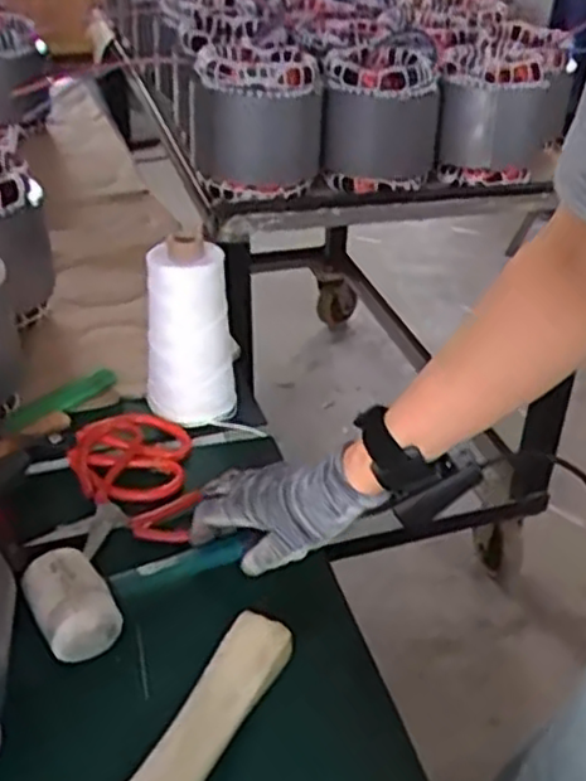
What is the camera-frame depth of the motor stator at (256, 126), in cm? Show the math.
Edges: (246, 41), (246, 190)
Real size across the line of sight ≈ 18.8 cm
Apparent size = 190 - 41 = 149 px
Focal length ≈ 860 px
Distance = focal length × real size / apparent size = 860 × 18.8 / 149 = 108.5 cm
